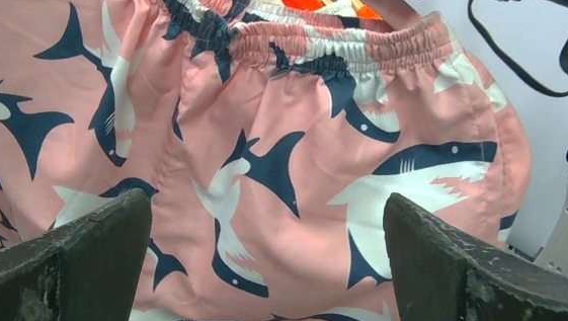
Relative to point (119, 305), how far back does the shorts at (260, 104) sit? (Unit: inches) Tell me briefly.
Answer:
Around 6.0 inches, I think.
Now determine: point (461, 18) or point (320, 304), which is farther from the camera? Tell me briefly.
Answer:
The farther one is point (461, 18).
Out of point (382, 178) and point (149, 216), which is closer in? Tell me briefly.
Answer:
The nearer one is point (149, 216).
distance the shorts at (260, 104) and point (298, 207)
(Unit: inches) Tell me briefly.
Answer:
About 2.7 inches.
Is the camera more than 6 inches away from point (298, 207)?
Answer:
Yes
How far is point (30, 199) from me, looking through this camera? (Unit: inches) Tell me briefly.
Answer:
It's about 12.1 inches away.
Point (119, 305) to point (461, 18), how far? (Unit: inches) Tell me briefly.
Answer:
It comes to 36.0 inches.
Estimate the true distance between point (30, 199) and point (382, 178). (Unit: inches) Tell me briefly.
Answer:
Somewhere around 9.5 inches.
